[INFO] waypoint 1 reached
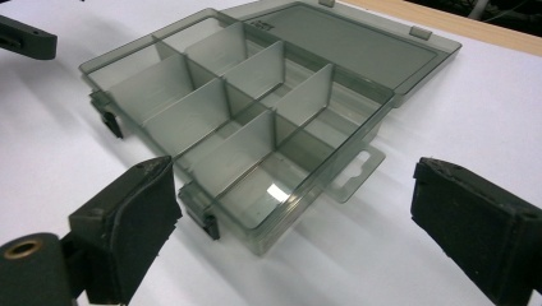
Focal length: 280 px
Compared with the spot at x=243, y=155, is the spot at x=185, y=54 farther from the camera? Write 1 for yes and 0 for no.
1
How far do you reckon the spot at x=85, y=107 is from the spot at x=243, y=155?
164 mm.
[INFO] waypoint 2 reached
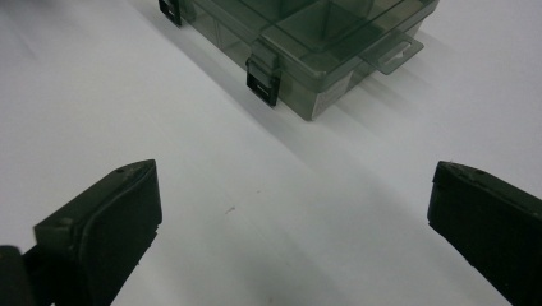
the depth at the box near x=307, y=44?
162 mm.
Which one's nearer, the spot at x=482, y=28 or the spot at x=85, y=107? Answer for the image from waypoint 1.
The spot at x=85, y=107.
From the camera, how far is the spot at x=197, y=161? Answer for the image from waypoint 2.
173 mm.
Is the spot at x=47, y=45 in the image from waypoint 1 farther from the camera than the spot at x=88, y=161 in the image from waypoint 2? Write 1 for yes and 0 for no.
1
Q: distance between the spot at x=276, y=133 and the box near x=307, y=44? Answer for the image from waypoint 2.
58 mm.
